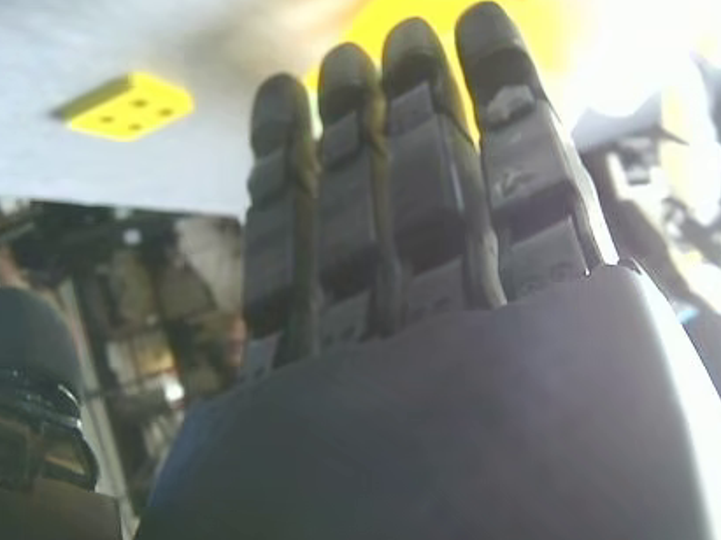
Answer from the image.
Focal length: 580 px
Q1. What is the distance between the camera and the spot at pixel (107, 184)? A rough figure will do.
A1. 0.32 meters or so.

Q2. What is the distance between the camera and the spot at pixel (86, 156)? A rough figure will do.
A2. 0.28 meters or so.

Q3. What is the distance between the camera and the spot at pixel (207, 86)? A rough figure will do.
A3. 0.25 meters or so.

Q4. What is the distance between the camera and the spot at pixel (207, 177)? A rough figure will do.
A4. 0.36 meters or so.

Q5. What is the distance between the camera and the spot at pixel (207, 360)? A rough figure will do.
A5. 0.92 meters or so.

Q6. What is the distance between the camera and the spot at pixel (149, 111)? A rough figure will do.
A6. 0.24 meters or so.

